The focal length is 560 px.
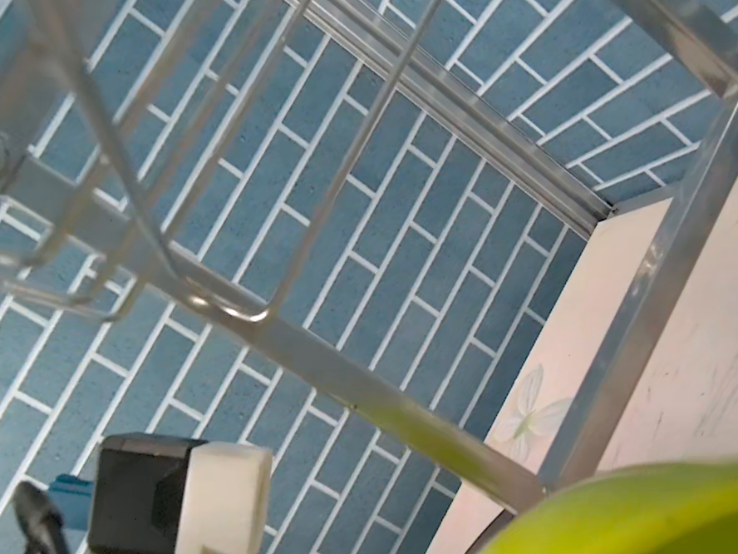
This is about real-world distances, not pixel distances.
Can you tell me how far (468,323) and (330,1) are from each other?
0.335m

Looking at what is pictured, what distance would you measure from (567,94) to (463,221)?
0.511ft

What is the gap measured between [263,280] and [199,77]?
0.630ft

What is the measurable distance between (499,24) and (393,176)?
0.551 feet

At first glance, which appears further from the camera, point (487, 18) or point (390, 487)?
point (390, 487)

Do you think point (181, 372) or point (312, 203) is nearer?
point (181, 372)

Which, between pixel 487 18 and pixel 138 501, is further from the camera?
pixel 487 18

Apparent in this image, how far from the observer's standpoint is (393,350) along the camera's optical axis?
1.991 feet

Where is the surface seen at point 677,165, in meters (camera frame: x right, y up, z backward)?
(0.287, 0.092, -0.537)

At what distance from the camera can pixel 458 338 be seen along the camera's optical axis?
0.624m

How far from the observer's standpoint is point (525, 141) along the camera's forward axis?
636mm

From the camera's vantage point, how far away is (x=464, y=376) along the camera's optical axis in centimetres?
62.1

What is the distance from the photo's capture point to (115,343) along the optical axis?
1.799ft

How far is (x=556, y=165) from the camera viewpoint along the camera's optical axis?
25.14 inches

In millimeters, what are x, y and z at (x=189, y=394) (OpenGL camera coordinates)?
(-178, -114, -558)

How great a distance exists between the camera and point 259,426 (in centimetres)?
56.8

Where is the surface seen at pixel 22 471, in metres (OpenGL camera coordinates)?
(-0.327, -0.174, -0.518)

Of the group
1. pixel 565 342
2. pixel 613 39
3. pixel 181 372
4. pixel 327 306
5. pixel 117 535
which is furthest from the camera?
pixel 327 306

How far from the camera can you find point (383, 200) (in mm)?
623

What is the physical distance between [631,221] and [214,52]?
43.2 cm

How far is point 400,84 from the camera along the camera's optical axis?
2.064ft

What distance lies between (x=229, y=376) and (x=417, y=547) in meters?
0.271

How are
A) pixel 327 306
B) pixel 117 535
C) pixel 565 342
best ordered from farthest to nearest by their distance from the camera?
pixel 327 306 > pixel 565 342 > pixel 117 535
